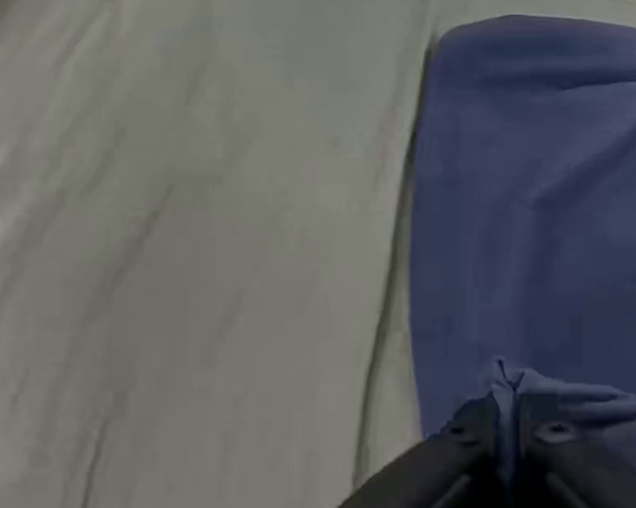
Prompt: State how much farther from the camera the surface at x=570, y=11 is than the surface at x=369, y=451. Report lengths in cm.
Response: 8.0 centimeters.

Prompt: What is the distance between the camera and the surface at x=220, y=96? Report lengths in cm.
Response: 23.5 centimeters.

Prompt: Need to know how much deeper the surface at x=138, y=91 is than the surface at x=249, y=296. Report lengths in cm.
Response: 5.7 centimeters.

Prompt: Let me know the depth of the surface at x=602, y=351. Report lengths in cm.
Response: 15.6 centimeters.

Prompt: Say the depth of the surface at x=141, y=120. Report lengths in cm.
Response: 23.7 centimeters.

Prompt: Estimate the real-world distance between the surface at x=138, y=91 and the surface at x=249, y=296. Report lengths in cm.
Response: 14.0 centimeters.

